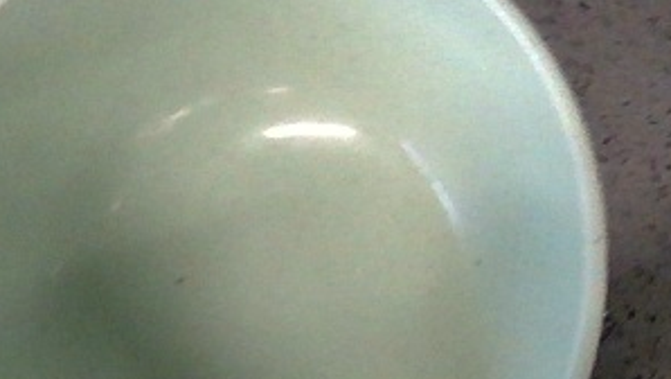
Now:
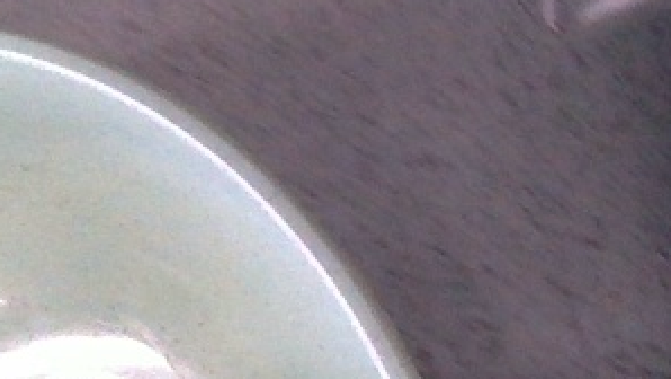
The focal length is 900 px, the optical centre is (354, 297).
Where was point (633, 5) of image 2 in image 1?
out of view
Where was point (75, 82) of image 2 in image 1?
moved
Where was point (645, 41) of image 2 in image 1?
out of view
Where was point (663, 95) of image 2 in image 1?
out of view
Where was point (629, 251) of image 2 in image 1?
out of view
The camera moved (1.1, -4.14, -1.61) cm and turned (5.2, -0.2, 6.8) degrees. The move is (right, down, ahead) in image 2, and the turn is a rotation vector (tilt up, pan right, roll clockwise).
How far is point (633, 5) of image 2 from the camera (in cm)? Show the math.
Match in image 1: out of view, so can't triangulate
Estimated depth ≈ 20.9 cm
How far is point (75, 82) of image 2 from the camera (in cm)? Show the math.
Match in image 1: it moved, so can't triangulate
Estimated depth ≈ 9.0 cm
